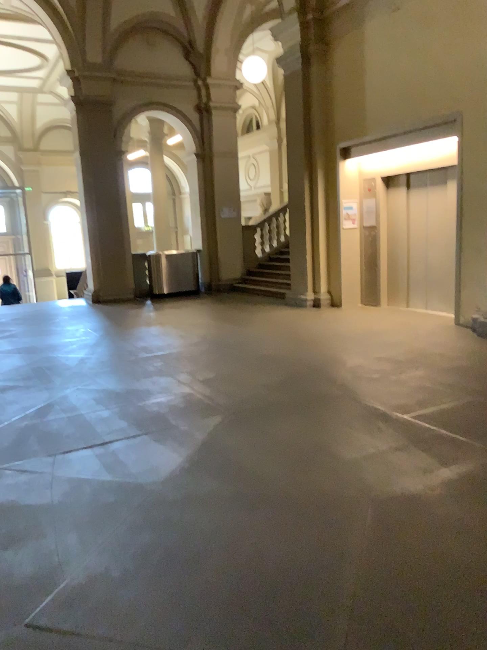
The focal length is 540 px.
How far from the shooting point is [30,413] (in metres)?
4.32

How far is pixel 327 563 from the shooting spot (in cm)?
223

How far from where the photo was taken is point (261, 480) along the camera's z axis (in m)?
3.02

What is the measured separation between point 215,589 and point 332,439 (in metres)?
1.62

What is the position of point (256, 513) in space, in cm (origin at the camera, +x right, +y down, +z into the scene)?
(6, 94, 267)

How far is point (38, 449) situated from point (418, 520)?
2.45 m

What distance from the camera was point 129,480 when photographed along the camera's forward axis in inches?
122

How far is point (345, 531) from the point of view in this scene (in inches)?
97.3

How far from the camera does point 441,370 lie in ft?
16.3

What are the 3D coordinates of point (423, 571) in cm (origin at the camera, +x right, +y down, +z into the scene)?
(71, 99, 216)

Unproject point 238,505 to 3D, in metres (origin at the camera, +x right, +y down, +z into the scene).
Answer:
(-0.03, 0.93, 2.75)

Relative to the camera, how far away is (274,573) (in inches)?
85.9

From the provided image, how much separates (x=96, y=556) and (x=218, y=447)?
4.12 ft

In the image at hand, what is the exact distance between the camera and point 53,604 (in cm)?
207

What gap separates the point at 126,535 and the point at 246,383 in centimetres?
250

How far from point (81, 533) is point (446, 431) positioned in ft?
7.72

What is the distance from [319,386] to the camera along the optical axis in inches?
186
